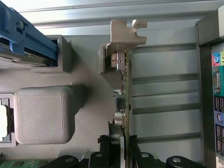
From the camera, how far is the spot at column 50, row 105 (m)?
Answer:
About 0.087 m.
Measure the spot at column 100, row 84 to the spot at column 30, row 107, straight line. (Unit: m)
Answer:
About 0.145 m.
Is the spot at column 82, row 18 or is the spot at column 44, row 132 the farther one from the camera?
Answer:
The spot at column 82, row 18.
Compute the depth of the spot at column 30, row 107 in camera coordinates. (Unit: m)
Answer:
About 0.087 m.
